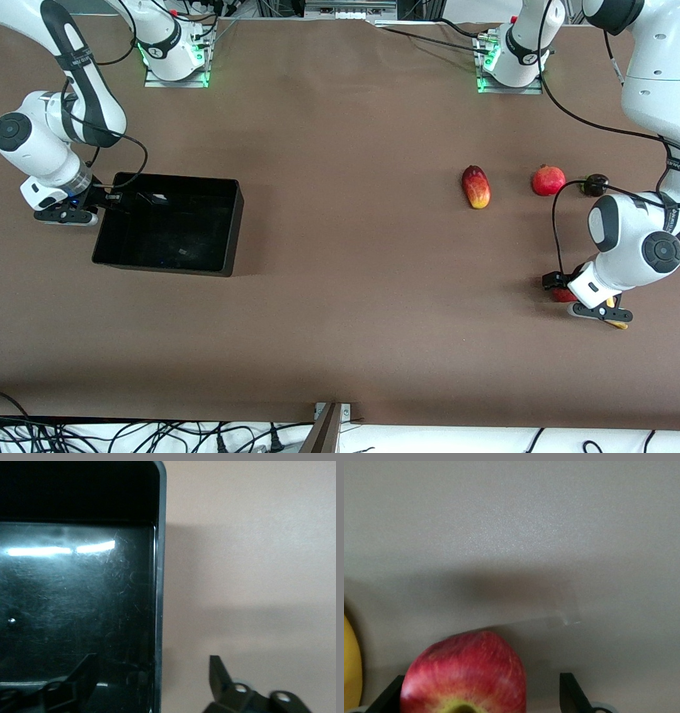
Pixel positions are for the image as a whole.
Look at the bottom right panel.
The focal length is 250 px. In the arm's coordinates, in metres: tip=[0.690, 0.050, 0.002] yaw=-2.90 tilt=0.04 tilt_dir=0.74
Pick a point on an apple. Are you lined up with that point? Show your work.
Apple: at (463, 685)
Going straight down, the gripper lands at: (487, 680)
Gap right in the image ≈ -0.007 m
Gap up in the image ≈ 0.019 m
Image right, in the arm's axes = (cos(yaw), sin(yaw)) = (cos(-2.90), sin(-2.90)) = (-0.971, -0.239)
Image up, in the arm's axes = (-sin(yaw), cos(yaw)) = (0.239, -0.971)
Move = gap right × image right + gap up × image up = -0.007 × (-0.971, -0.239) + 0.019 × (0.239, -0.971) = (0.011, -0.017) m
Goal = tip + move = (0.690, 0.050) + (0.011, -0.017) = (0.701, 0.033) m
Length of the move = √(0.011² + (-0.017)²) = 0.02025 m
Lined up (within 0.02 m)? 0.02025 ≥ 0.02, so no
